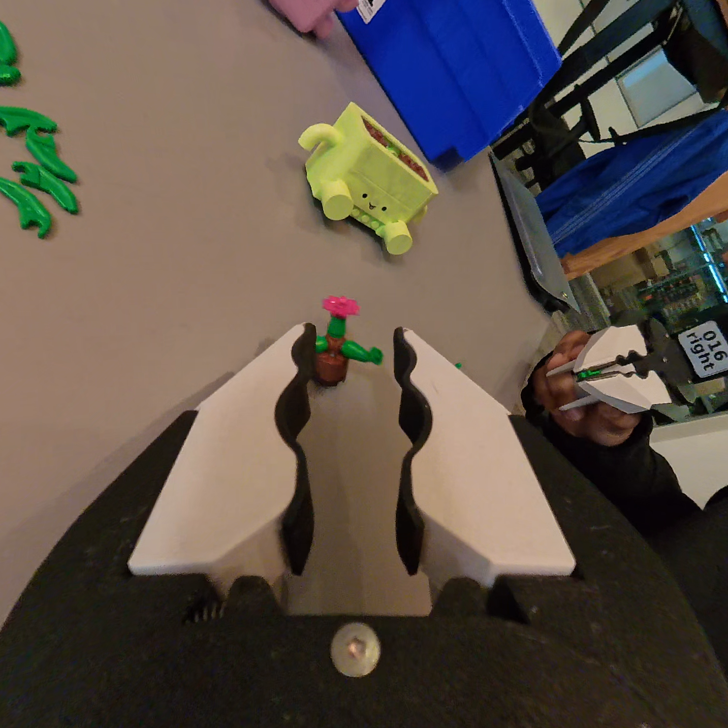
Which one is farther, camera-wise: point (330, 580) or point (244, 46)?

point (244, 46)

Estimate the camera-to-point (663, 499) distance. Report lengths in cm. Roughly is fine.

approx. 39 centimeters

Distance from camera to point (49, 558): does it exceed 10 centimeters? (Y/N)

N

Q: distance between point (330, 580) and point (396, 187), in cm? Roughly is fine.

approx. 20 centimeters

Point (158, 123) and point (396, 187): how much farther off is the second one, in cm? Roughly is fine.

approx. 5 centimeters

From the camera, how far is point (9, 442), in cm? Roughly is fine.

approx. 11 centimeters

